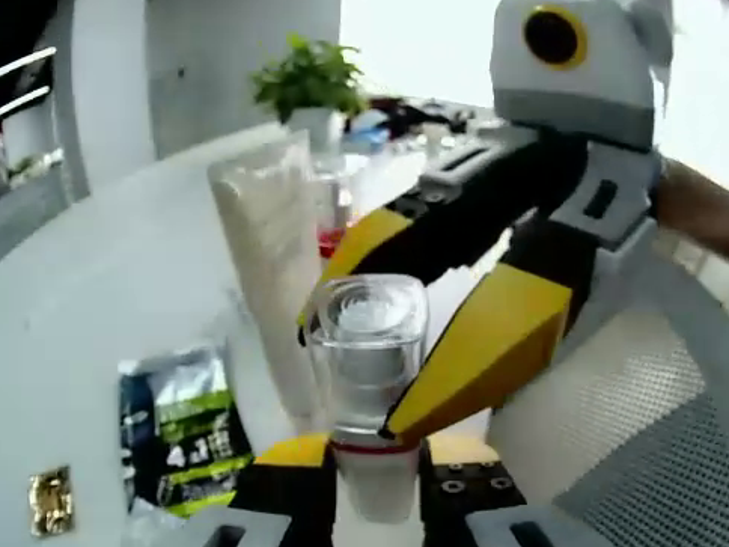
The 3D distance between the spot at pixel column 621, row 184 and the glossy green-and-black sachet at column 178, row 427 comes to 0.29 metres.
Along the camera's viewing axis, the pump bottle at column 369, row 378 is 0.08 metres out.
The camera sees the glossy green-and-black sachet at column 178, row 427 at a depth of 0.19 metres.
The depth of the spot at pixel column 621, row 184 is 0.08 metres.
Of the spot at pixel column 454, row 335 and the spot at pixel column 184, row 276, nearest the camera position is the spot at pixel column 454, row 335.
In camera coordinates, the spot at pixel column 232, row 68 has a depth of 2.09 metres.
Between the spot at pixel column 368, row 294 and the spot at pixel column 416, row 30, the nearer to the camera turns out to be the spot at pixel column 368, row 294.
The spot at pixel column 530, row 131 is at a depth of 0.11 metres.
